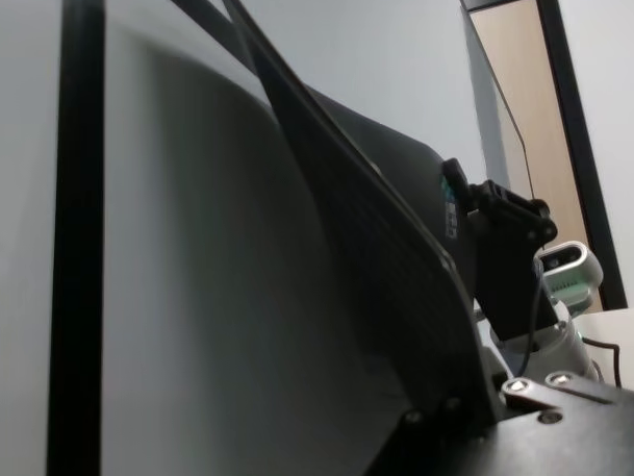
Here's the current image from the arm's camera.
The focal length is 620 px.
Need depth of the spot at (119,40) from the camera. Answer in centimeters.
It's 19.2 centimeters away.
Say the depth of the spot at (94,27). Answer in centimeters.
Somewhere near 18.3 centimeters.
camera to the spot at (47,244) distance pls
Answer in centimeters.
Approximately 15.5 centimeters.
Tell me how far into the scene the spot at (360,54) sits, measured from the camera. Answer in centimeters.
About 42.7 centimeters from the camera.
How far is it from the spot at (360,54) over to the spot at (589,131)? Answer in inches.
approx 59.6 inches
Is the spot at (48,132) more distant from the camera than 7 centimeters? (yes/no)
yes
